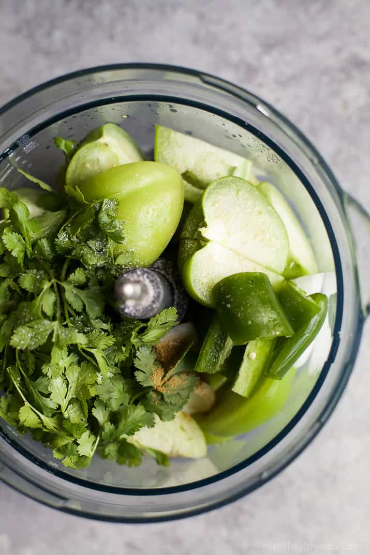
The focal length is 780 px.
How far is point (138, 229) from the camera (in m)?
0.372
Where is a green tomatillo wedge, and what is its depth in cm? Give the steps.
Position in the image: (141, 206)
Endpoints: (128, 164), (157, 257)
Apparent span = sqrt((157 - 128)^2 + (257 - 164)^2) = 97 px
Actual span ≈ 4.7 cm
Distance = focal length * actual span / apparent span = 780 * 4.7 / 97 = 37.8 cm
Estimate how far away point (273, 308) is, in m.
0.368
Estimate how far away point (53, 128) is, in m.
0.408
